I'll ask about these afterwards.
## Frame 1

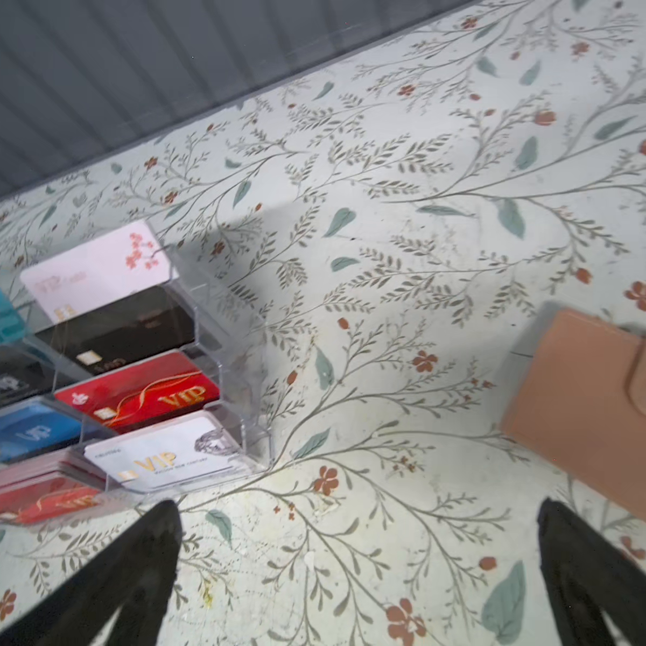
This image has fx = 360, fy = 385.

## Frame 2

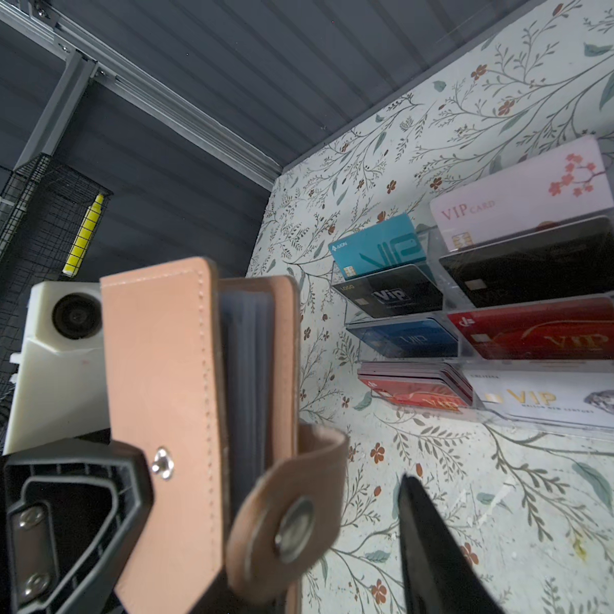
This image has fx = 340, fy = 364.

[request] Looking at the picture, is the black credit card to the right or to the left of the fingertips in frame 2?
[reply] right
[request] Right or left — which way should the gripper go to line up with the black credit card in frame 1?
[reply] left
